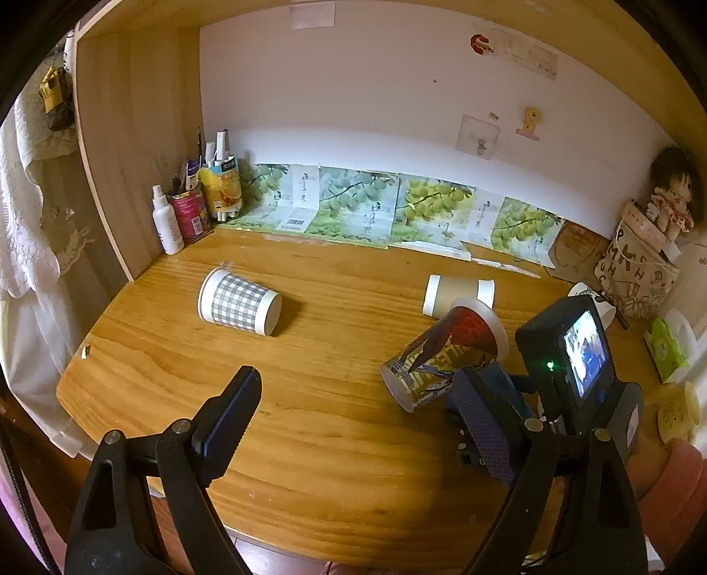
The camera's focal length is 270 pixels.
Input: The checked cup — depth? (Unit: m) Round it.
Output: 0.28 m
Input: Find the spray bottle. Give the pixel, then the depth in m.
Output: (167,221), 0.38 m
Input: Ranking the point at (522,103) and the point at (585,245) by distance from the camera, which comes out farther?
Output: the point at (585,245)
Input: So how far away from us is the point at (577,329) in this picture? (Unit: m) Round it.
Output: 0.12 m
